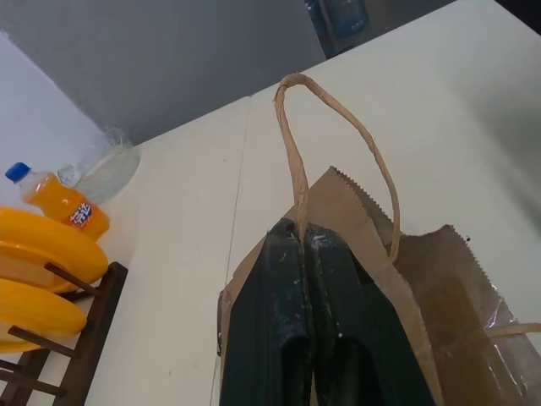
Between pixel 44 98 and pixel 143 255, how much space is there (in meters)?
0.451

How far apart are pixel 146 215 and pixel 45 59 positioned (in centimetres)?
43.2

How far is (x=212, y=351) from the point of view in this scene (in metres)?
0.309

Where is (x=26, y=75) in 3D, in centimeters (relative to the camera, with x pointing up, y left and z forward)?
(25.9, 46.9, 64.7)

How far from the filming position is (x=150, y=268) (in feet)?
1.412

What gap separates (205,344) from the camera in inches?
12.52

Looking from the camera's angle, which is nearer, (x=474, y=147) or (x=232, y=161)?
(x=474, y=147)

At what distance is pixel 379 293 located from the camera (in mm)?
67

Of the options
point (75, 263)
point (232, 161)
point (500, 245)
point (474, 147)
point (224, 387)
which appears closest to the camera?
point (224, 387)

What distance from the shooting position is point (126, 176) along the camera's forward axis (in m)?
0.622

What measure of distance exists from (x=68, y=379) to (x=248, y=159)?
33.1cm

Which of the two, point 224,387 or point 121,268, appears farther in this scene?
point 121,268

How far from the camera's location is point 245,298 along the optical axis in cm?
6.7

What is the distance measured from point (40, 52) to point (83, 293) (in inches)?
20.42

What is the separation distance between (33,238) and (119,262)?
144 mm

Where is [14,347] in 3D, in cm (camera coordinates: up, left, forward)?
(-15.0, 27.3, 36.1)

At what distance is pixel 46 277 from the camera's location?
0.382 m

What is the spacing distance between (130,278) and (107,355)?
0.097 meters

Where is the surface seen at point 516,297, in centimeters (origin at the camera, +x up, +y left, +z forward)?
(-5.9, -16.4, 21.9)

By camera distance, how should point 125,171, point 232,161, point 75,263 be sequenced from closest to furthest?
point 75,263
point 232,161
point 125,171

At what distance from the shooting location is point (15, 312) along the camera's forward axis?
299mm

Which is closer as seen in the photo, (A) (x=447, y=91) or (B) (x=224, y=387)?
(B) (x=224, y=387)

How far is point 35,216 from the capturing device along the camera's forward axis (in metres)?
0.333
